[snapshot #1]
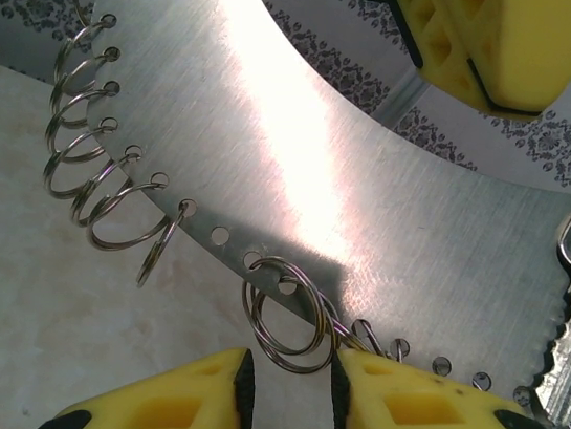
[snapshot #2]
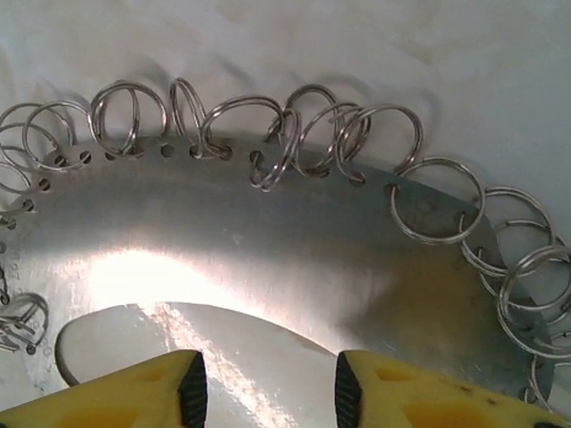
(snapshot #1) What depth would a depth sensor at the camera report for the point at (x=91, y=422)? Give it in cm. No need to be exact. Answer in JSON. {"answer_cm": 6}
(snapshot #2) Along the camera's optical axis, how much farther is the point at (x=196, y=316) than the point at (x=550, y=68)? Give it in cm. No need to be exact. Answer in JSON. {"answer_cm": 3}
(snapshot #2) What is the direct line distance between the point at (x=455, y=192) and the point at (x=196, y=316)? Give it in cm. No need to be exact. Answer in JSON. {"answer_cm": 8}
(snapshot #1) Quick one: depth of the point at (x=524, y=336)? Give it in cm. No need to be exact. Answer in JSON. {"answer_cm": 9}
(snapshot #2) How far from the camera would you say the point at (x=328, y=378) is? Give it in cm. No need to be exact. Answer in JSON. {"answer_cm": 14}
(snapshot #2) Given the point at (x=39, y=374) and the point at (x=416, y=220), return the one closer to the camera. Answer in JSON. {"answer": "point at (x=416, y=220)"}
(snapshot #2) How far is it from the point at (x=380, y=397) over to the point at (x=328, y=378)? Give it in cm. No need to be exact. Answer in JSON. {"answer_cm": 7}
